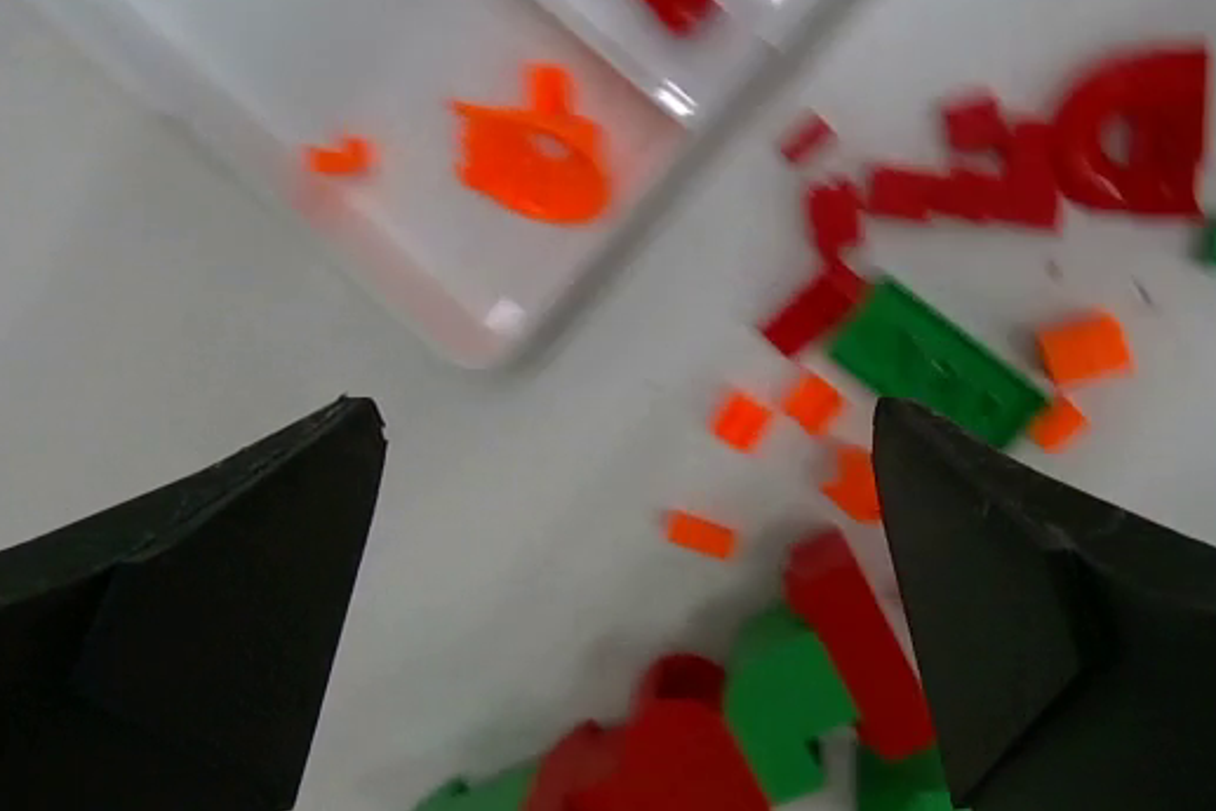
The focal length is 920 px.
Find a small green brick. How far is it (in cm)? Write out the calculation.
Location: (909, 351)
Edge pixels: (856, 315), (1017, 434)
Size in the image = sqrt((1017 - 856)**2 + (434 - 315)**2) = 200 px
Real size ~ 6.2 cm
Depth = focal length * real size / size in the image = 920 * 6.2 / 200 = 28.5 cm
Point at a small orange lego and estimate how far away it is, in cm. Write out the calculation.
Location: (850, 490)
Edge pixels: (843, 448), (855, 520)
Size in the image = sqrt((855 - 843)**2 + (520 - 448)**2) = 73 px
Real size ~ 2.4 cm
Depth = focal length * real size / size in the image = 920 * 2.4 / 73 = 30.2 cm
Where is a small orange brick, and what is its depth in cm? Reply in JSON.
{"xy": [814, 403], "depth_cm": 30.0}
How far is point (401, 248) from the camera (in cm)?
32.2
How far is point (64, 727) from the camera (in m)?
0.073
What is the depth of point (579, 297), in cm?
31.4
